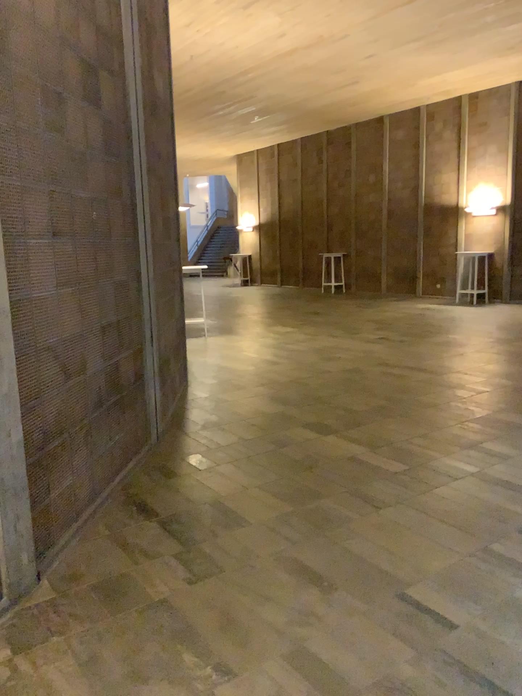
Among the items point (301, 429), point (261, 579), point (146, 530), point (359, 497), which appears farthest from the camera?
point (301, 429)

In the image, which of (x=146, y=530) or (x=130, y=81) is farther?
(x=130, y=81)

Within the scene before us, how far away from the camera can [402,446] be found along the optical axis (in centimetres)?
428

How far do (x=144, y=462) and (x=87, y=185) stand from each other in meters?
1.94

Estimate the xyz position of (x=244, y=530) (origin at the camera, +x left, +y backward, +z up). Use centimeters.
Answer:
(8, -311, -102)

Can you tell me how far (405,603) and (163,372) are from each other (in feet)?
9.27

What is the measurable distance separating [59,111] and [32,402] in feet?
4.81

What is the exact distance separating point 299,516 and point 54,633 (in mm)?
1412

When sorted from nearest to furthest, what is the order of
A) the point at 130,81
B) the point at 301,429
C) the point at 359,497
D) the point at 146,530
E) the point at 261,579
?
the point at 261,579 < the point at 146,530 < the point at 359,497 < the point at 130,81 < the point at 301,429

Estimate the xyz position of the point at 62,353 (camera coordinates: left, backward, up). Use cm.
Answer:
(101, -294, -7)

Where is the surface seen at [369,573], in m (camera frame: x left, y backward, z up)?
(-0.51, -2.67, -1.08)

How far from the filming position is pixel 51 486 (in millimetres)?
2830

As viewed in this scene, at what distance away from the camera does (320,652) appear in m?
2.18

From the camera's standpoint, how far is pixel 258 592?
2.55 meters

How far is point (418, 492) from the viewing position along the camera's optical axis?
3.50 metres

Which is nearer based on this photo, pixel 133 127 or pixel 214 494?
pixel 214 494

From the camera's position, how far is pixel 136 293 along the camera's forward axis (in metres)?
4.07

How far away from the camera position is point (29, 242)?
8.59 ft

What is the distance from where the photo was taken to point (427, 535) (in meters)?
2.99

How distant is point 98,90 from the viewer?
3.42 m

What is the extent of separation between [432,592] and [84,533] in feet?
5.86

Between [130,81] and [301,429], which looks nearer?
[130,81]

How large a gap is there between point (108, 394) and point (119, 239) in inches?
39.9
